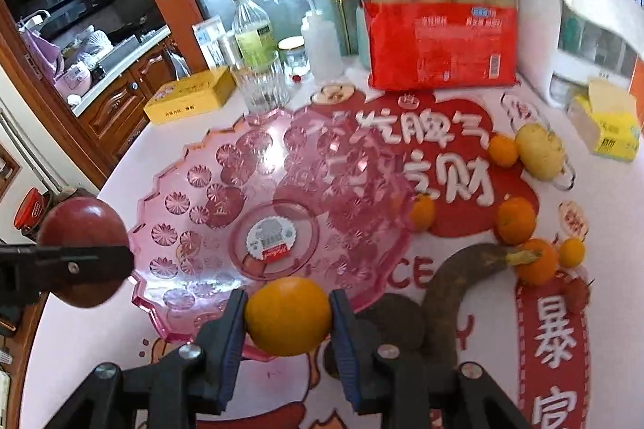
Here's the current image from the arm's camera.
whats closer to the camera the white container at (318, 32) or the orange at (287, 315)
The orange

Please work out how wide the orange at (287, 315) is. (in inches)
1.3 inches

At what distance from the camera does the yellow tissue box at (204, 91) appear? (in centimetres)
47.9 centimetres

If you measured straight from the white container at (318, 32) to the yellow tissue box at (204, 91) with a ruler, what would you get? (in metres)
0.233 metres

